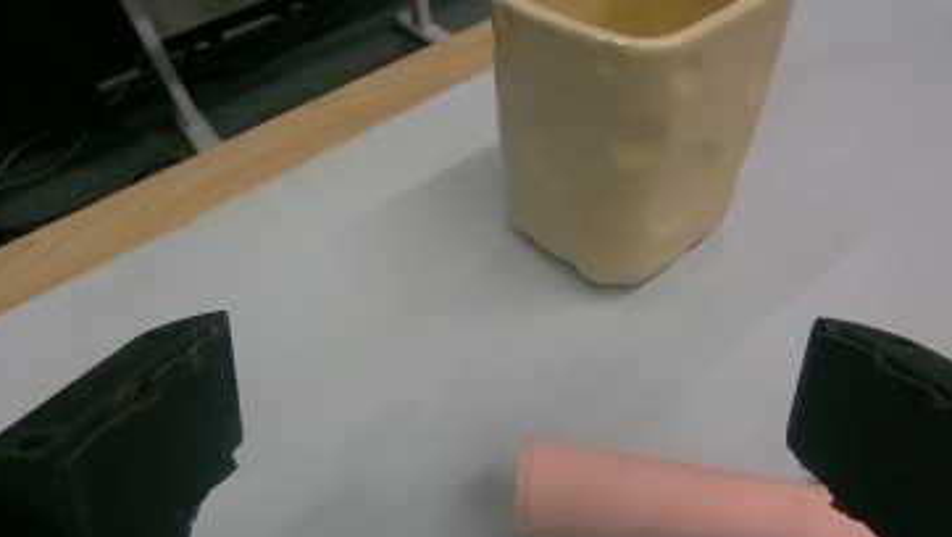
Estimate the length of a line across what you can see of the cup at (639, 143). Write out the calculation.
True size ≈ 9.7 cm
Opposite edges: (500, 143), (750, 143)
Size in the image = 750 - 500 = 250 px
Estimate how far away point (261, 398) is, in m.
0.236
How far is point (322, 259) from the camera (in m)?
0.285
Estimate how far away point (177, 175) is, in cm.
38.1
